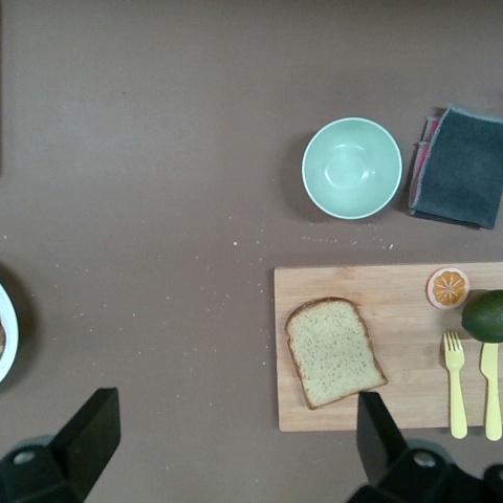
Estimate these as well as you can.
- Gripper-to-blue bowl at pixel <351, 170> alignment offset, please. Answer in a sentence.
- The planar move that aligns the end effector with the blue bowl at pixel <351, 170> is 0.121 m to the right and 0.124 m up.
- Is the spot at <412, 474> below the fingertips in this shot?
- Yes.
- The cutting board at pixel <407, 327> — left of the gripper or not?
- No.
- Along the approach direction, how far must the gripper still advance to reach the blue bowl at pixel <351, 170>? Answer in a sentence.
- Moving straight along its axis, the tool tip reaches the level of the blue bowl at pixel <351, 170> after 0.377 m.
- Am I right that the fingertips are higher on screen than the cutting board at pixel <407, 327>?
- No.
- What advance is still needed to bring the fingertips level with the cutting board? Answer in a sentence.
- The cutting board lies ahead of the gripper tips, along the gripper axis, by 0.379 m.
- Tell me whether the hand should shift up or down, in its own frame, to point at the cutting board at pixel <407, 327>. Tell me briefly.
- The gripper should go down.
